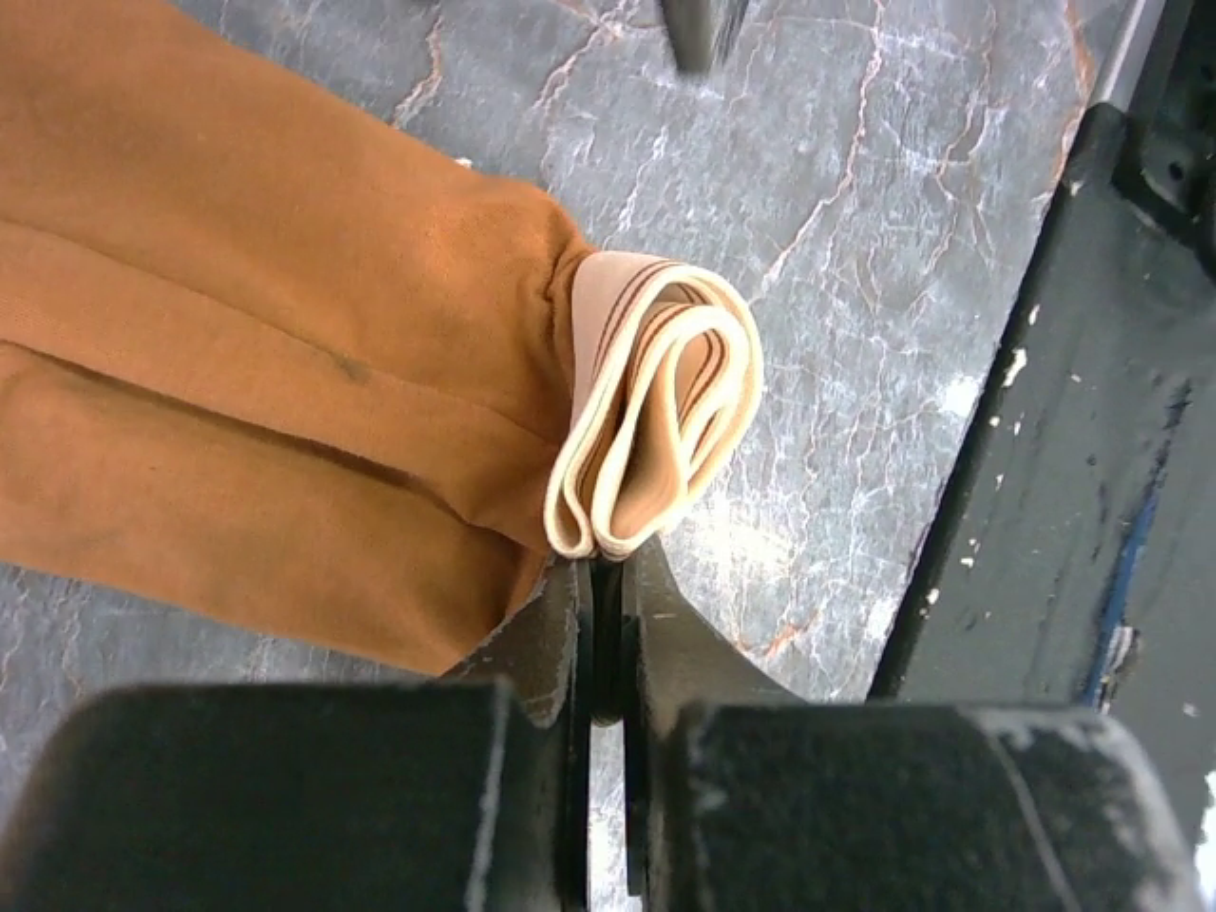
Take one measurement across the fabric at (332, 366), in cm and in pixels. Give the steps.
Actual span ≈ 10.0 cm
Opposite edges: (261, 629), (397, 132)
Span in pixels = √((397 - 261)² + (629 - 132)²) = 515 px
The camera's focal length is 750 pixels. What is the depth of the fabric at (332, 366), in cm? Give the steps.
Depth = focal length × actual span / span in pixels = 750 × 10.0 / 515 = 14.6 cm
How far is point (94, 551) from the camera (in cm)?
13.0
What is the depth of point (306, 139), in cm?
14.2
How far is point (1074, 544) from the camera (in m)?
0.214
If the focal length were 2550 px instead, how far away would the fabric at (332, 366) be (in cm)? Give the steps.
Depth = focal length × actual span / span in pixels = 2550 × 10.0 / 515 = 49.5 cm
